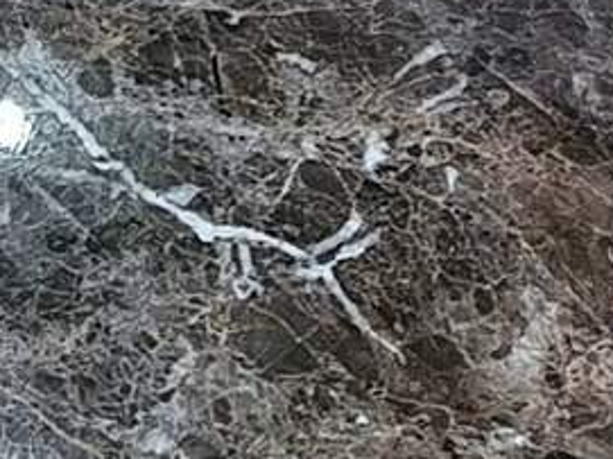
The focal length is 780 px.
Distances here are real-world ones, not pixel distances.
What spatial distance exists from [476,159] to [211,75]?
108 millimetres

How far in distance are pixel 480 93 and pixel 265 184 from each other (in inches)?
3.57

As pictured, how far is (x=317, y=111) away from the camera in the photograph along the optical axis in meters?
0.296

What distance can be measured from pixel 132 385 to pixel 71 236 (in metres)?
0.063

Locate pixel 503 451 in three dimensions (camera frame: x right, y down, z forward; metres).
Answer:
(0.076, 0.085, 0.283)

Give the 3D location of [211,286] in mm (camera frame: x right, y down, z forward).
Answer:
(-36, 22, 292)

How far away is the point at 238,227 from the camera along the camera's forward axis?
293 millimetres

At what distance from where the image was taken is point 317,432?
28.6 centimetres

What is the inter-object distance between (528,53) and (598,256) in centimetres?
8.4

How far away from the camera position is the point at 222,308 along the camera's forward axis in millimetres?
291

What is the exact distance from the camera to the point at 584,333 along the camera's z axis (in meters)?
0.285

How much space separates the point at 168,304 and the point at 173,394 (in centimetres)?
3.5

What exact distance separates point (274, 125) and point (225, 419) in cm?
11.4

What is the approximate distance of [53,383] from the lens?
0.291 meters

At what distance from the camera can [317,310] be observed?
0.950 feet

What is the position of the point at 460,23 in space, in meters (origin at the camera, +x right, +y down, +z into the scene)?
(0.062, -0.080, 0.297)

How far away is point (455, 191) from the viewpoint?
0.956ft

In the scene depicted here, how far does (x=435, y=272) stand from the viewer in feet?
0.949
